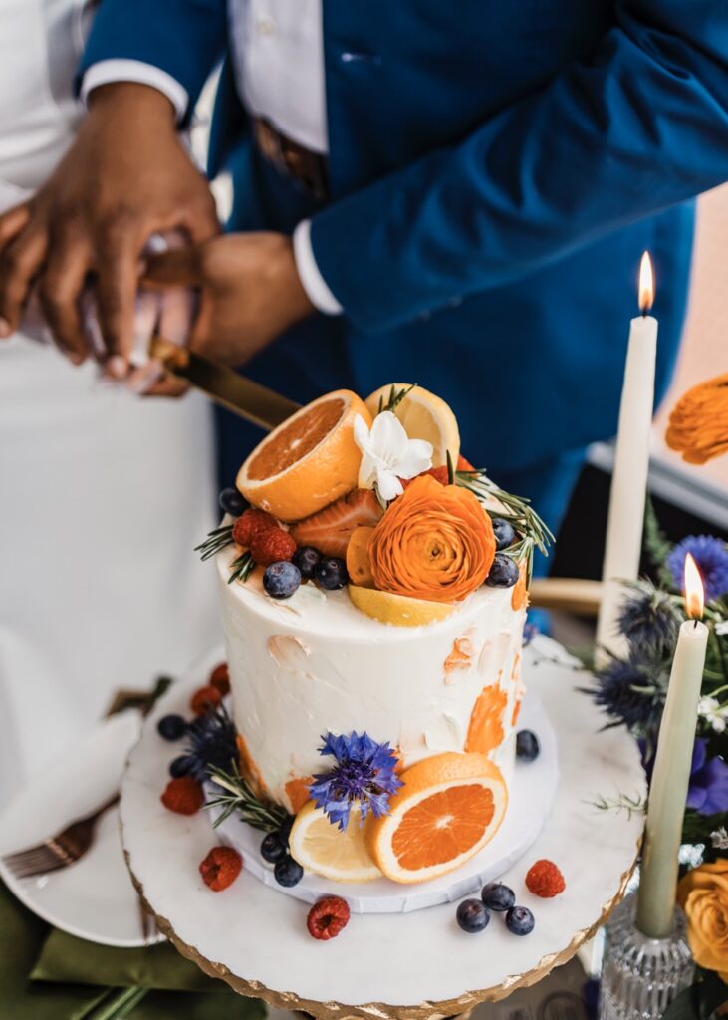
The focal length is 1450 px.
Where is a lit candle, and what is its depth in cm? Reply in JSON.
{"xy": [628, 469], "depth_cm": 78.6}
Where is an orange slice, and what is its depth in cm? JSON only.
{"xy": [438, 817], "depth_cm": 71.5}
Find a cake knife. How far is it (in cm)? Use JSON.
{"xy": [224, 384], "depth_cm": 85.6}
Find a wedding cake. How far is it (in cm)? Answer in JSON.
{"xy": [373, 637], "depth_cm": 67.5}
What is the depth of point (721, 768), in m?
0.74
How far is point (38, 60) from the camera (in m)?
1.18
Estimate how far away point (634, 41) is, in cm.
86.5
